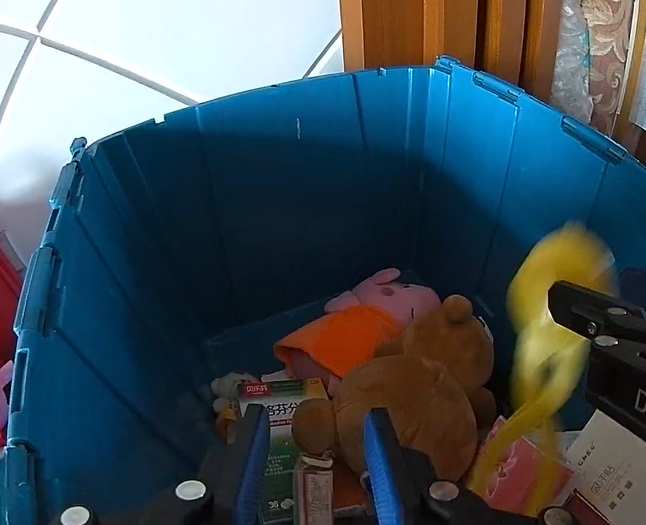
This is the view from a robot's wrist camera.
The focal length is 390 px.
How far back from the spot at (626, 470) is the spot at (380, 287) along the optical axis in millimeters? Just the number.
267
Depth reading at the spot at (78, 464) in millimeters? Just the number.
112
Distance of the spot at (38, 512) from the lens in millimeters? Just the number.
76
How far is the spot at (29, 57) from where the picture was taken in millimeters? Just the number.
358
